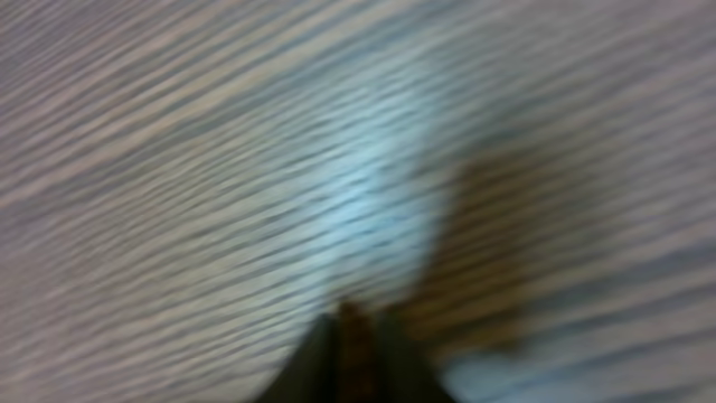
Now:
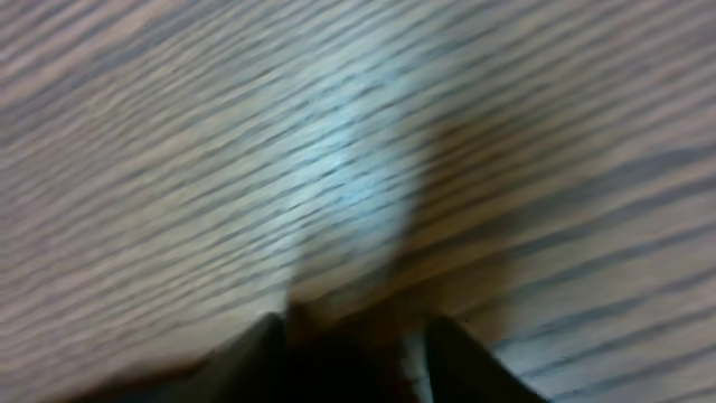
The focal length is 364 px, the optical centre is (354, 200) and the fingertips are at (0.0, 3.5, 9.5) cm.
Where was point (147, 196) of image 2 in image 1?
[210, 254]
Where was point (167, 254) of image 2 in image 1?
[224, 309]
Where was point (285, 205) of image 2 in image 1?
[338, 270]
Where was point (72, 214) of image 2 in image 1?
[139, 266]
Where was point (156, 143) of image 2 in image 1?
[223, 206]
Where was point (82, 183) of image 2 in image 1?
[151, 238]
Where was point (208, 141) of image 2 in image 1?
[270, 208]
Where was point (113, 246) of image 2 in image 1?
[175, 299]
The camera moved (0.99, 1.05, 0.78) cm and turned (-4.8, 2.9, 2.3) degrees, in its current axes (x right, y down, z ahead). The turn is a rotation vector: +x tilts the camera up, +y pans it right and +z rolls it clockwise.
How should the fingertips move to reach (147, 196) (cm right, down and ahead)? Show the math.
Match in image 1: (210, 254)
Lens distortion: small
Without the rotation = (210, 254) rotated by (4.8, -2.9, -2.3) degrees = (191, 230)
Shift in x = 191 − 147 = 44 px
Pixels from centre = 191 − 354 = -163 px
Depth = (focal length × move right − pixels from centre × move ahead) ÷ shift = (364 × 0.99 − (-163) × 0.78) ÷ 44 = (360.36 − (-127.14)) ÷ 44 = 487.5 ÷ 44 = 11.1 cm
Right of the camera = (x − centre x) × depth ÷ focal length = (147 − 354) × 11.1 ÷ 364 = -6.3 cm
Down from the camera = (y − centre y) × depth ÷ focal length = (196 − 200) × 11.1 ÷ 364 = -0.1 cm
Offset = (right, down, depth) − fingertips = (-6.3, -0.1, 11.1) − (0.0, 3.5, 9.5) = (-6.3, -3.6, 1.6) cm
Between the fingers? no
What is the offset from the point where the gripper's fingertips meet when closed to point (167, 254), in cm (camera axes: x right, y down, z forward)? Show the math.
Match in image 1: (224, 309)
Lens distortion: small
Without the rotation = (224, 309) rotated by (4.8, -2.9, -2.3) degrees = (210, 284)
Shift in x = 210 − 167 = 43 px
Pixels from centre = 210 − 354 = -144 px
Depth = (focal length × move right − pixels from centre × move ahead) ÷ shift = (364 × 0.99 − (-144) × 0.78) ÷ 43 = (360.36 − (-112.32)) ÷ 43 = 472.68 ÷ 43 = 11.0 cm
Right of the camera = (x − centre x) × depth ÷ focal length = (167 − 354) × 11.0 ÷ 364 = -5.7 cm
Down from the camera = (y − centre y) × depth ÷ focal length = (254 − 200) × 11.0 ÷ 364 = 1.6 cm
Offset = (right, down, depth) − fingertips = (-5.7, 1.6, 11.0) − (0.0, 3.5, 9.5) = (-5.7, -1.9, 1.5) cm
Between the fingers? no
